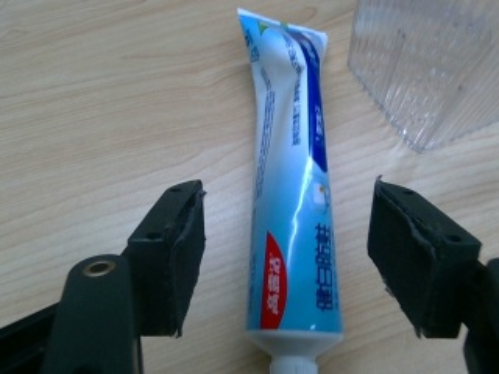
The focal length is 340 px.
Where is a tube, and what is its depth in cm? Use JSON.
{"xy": [292, 203], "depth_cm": 13.6}
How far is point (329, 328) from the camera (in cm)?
11.7
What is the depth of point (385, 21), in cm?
16.0
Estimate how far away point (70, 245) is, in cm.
17.4
